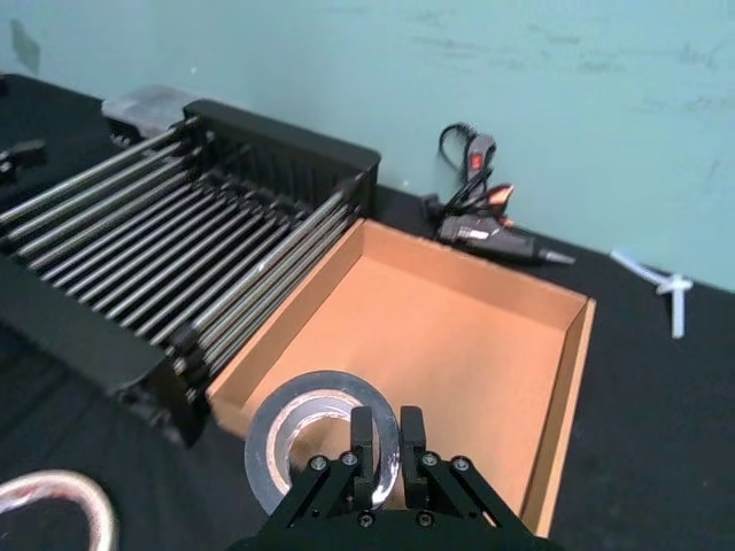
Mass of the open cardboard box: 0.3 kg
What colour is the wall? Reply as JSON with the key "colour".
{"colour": "light teal"}
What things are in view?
There is a black rack with metal rods, an open cardboard box, two rolls of tape, a corded tool, a small white plastic piece and a black gripper on a dark surface.
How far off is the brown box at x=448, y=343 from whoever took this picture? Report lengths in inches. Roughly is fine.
The depth is 14 in.
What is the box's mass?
The open cardboard box has a mass of 0.3 kg.
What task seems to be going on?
The gripper seems to be moving a roll of tape into or out of the open box.
